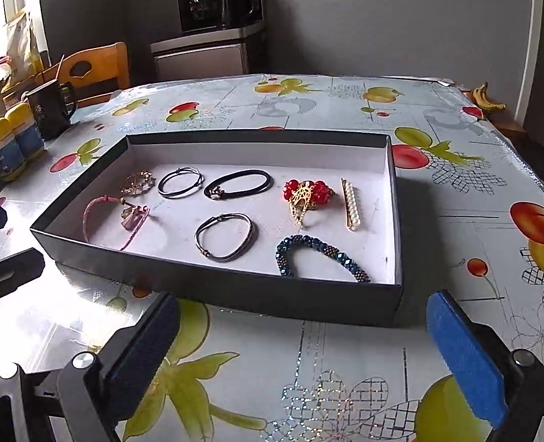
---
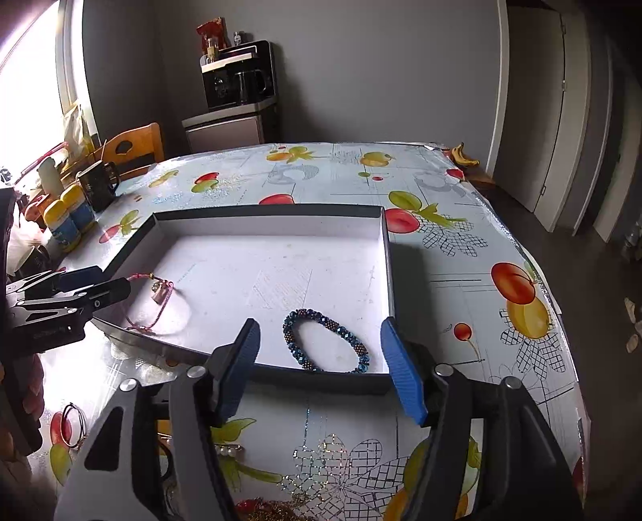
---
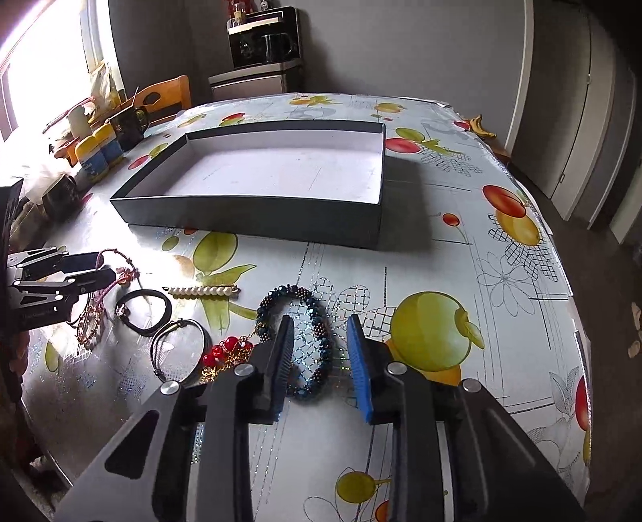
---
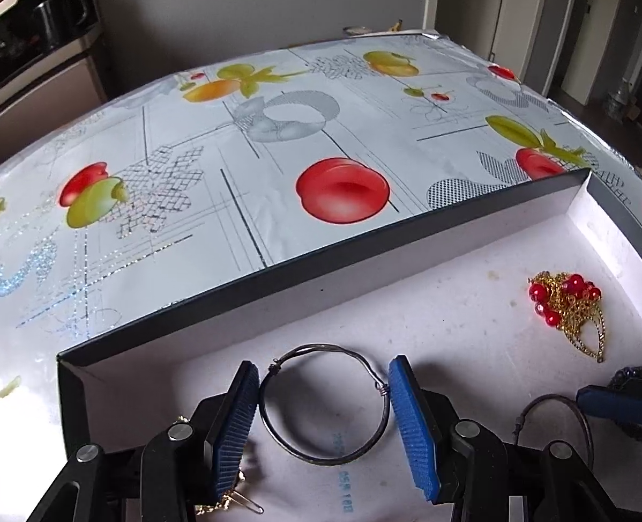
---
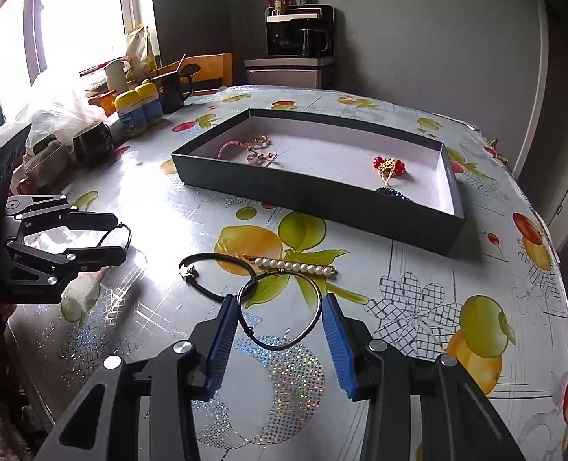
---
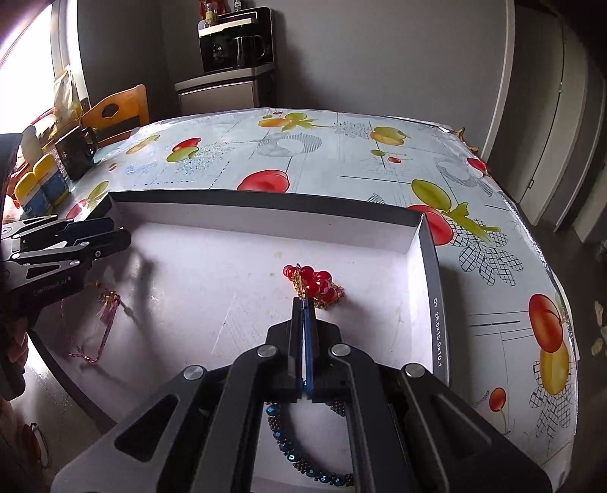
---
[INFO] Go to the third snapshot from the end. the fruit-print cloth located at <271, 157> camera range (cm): 21.7
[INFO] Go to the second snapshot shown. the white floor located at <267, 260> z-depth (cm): 24.9
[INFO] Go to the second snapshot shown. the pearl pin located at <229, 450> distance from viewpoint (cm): 11.8
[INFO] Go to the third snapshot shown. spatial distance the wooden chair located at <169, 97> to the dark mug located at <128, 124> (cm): 28.8
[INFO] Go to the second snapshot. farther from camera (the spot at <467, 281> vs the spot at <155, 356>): spot at <467, 281>
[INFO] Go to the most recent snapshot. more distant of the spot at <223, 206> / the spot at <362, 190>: spot at <362, 190>
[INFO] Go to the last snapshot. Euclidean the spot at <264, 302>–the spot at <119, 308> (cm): 12.0
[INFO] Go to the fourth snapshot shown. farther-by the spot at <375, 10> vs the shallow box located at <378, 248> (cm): 94.0
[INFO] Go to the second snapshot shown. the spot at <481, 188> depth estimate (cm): 96.3
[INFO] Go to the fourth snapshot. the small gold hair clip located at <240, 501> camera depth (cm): 9.8
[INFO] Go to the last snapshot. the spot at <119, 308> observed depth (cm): 13.9
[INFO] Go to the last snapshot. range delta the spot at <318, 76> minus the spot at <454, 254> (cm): 80.2
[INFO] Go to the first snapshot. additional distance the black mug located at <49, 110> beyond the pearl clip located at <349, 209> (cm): 25.1
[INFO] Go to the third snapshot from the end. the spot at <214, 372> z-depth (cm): 12.8
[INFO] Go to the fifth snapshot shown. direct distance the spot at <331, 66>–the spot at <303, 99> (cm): 84.7
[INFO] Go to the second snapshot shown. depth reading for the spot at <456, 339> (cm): 16.9
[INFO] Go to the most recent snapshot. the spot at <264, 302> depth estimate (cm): 14.5
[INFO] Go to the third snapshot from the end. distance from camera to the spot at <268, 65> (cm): 32.7
